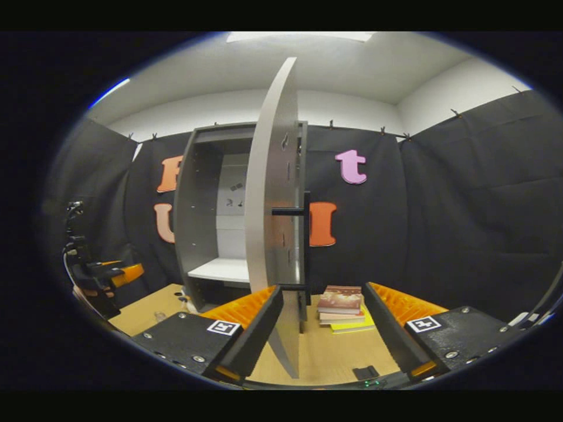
range to point (471, 198)	51.7 centimetres.
relative depth point (398, 244) wrt point (197, 141)	35.8 centimetres.
point (310, 180) camera range	110.1 centimetres.
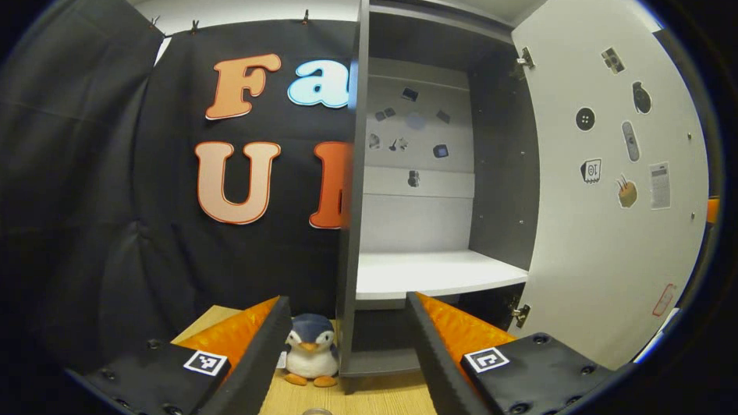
range to point (392, 6)	33.7 centimetres.
point (249, 76) camera range	69.4 centimetres.
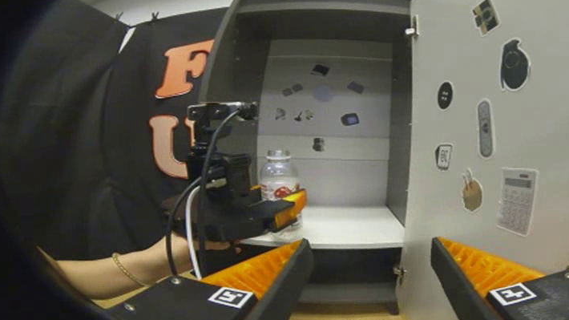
range to point (439, 110)	28.2 centimetres.
point (251, 83) camera range	66.6 centimetres.
